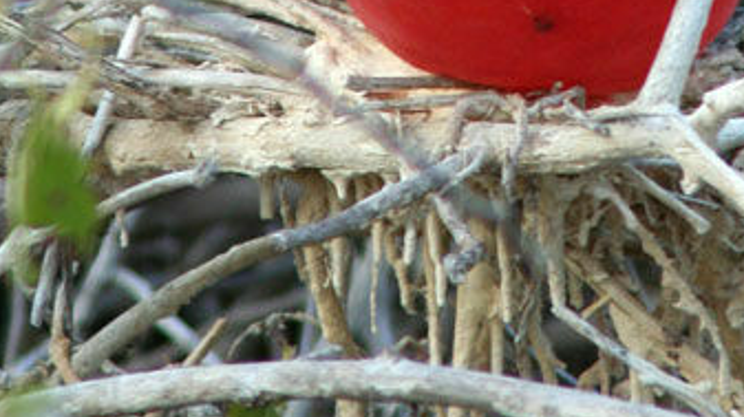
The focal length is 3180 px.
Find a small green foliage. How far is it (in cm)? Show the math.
Pixel: (54, 177)
Endpoints: (45, 107), (78, 252)
Size in the image = sqrt((78 - 45)^2 + (252 - 107)^2) = 149 px
Real size: about 4.4 cm
Distance from the camera = focal length * real size / size in the image = 3180 * 4.4 / 149 = 93.9 cm
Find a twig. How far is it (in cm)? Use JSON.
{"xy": [480, 398], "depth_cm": 99.2}
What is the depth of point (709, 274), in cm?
118.6
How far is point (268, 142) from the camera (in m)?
1.199
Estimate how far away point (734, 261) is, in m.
1.191
